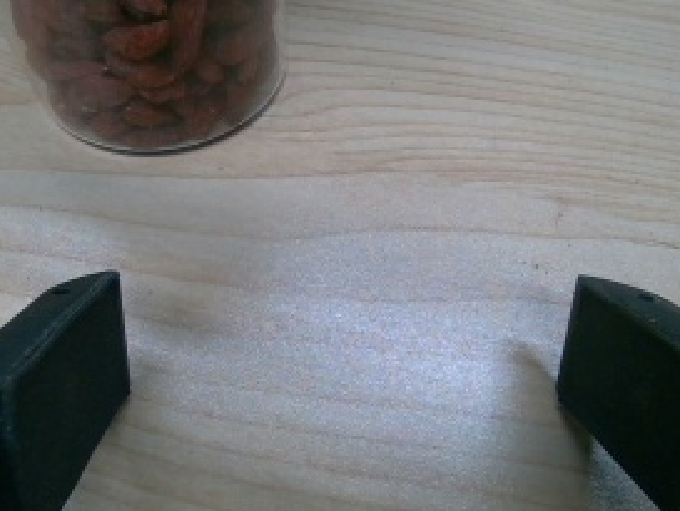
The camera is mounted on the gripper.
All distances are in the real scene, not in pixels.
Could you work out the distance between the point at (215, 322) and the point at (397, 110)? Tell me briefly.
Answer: My estimate is 7.0 cm.
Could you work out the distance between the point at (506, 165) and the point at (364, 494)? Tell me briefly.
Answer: My estimate is 8.0 cm.
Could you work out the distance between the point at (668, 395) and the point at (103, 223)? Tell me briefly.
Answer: My estimate is 10.5 cm.
